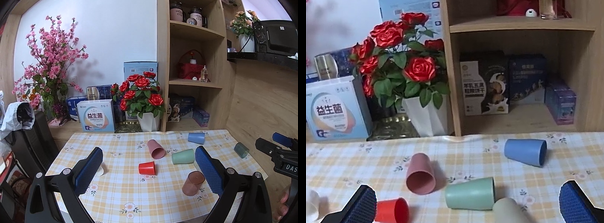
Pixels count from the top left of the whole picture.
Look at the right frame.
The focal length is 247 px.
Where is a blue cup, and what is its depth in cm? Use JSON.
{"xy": [526, 152], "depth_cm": 62.3}
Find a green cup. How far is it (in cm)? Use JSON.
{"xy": [470, 194], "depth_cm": 50.1}
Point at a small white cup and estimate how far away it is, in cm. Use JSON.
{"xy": [308, 205], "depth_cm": 49.6}
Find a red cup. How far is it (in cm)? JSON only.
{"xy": [392, 211], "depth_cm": 46.5}
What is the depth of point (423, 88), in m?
0.67
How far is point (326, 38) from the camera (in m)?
0.99
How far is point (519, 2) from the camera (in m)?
0.75
